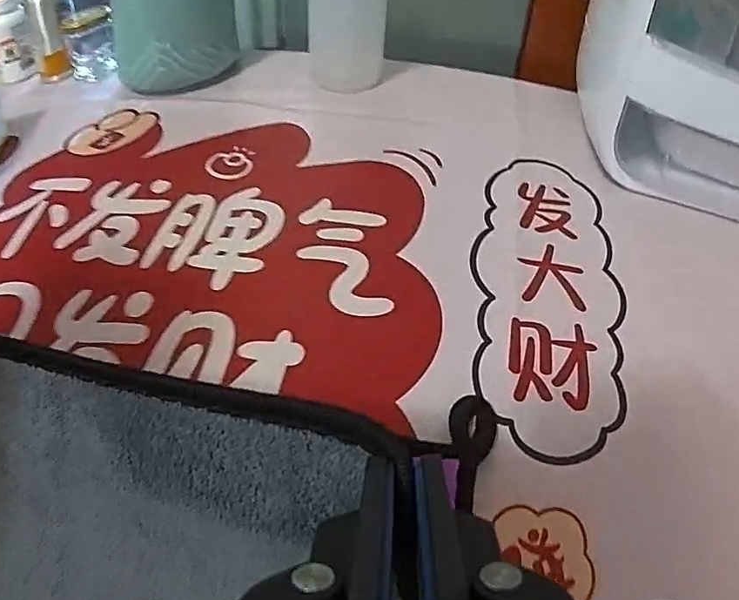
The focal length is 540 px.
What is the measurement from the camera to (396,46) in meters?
0.496

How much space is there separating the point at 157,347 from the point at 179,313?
2.3cm

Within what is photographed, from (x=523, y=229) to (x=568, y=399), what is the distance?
0.117m

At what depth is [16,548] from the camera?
171 mm

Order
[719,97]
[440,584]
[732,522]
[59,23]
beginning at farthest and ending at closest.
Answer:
1. [59,23]
2. [719,97]
3. [732,522]
4. [440,584]

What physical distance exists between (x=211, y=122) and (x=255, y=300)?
0.627ft

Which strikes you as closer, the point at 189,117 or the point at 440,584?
the point at 440,584

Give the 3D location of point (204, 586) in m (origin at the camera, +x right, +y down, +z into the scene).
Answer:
(-0.062, 0.103, 0.168)

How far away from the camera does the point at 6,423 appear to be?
0.681ft

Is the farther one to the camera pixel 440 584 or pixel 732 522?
pixel 732 522

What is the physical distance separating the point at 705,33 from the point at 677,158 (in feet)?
0.322

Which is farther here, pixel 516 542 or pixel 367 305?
pixel 367 305

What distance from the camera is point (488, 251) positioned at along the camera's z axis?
0.962ft

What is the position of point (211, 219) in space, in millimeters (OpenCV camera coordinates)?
(-95, -48, 307)

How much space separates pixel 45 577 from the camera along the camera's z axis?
165 mm

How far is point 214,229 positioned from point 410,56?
316 mm

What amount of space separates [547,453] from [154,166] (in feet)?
1.007

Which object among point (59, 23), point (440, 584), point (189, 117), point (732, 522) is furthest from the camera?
point (59, 23)

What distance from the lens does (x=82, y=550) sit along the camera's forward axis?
17.4cm

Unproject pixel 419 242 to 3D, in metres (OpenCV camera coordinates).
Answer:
(0.028, -0.032, 0.297)

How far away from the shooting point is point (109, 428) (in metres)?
0.207

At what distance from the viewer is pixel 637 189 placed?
1.096 feet

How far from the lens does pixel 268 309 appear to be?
262 millimetres
